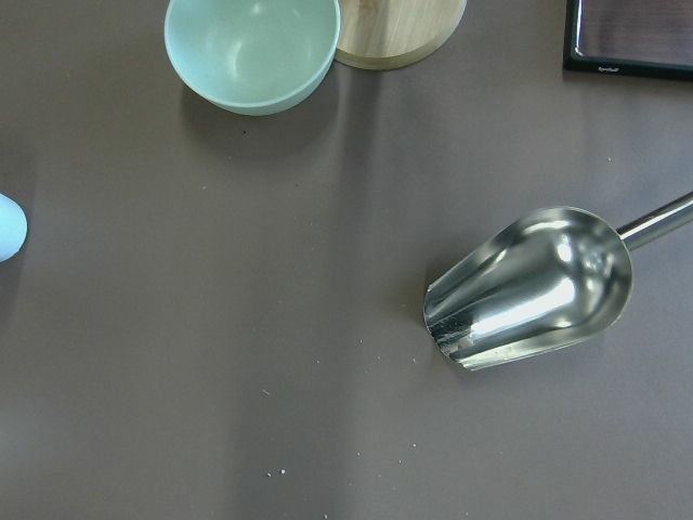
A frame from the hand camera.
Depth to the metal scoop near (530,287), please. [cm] About 36.3 centimeters
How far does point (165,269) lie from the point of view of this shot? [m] About 0.412 meters
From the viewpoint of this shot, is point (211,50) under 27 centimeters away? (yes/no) No
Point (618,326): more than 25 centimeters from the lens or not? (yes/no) Yes
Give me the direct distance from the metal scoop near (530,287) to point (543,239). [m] About 0.036 meters
